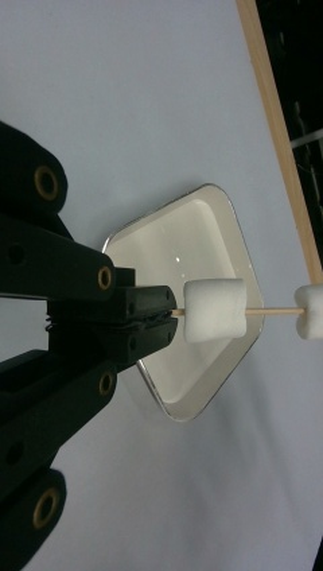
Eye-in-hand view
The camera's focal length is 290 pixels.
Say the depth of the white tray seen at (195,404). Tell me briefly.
Looks like 225 millimeters.
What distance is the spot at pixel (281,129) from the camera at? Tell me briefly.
Depth: 401 millimeters.
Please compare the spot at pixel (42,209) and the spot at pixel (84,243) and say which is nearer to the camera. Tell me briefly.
The spot at pixel (42,209) is the nearer one.
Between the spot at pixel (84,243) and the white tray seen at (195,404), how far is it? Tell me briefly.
Approximately 147 millimeters.
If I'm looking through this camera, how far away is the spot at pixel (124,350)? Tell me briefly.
Its depth is about 74 millimeters.
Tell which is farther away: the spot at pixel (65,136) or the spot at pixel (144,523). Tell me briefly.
The spot at pixel (144,523) is deeper.
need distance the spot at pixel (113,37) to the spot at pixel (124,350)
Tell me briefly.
Best guess: 230 millimeters.
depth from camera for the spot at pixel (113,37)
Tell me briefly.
It's about 202 millimeters away.
